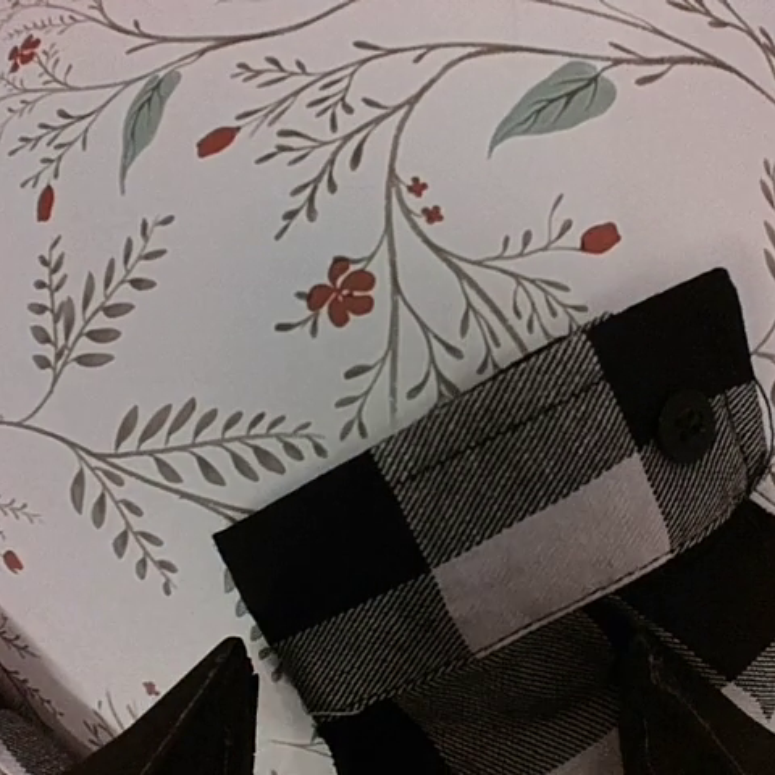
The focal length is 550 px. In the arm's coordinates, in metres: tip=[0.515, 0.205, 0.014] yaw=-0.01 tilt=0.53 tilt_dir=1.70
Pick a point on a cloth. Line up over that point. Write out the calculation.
Cloth: pixel (431, 585)
Where the gripper would land: (436, 665)
Error right in the picture ~ 0.000 m
Error up in the picture ~ 0.019 m
Picture right, in the arm's axes = (cos(yaw), sin(yaw)) = (cos(-0.01), sin(-0.01)) = (1.000, -0.010)
Picture up, in the arm's axes = (-sin(yaw), cos(yaw)) = (0.010, 1.000)
Move = error right * picture right + error up * picture up = 0.000 * (1.000, -0.010) + 0.019 * (0.010, 1.000) = (0.000, 0.019) m
New position = tip + move = (0.515, 0.205) + (0.000, 0.019) = (0.515, 0.224) m
Length of the move = sqrt(0.000**2 + 0.019**2) = 0.019 m
Lined up before moving (within 0.02 m)? 0.019 < 0.02, so yes
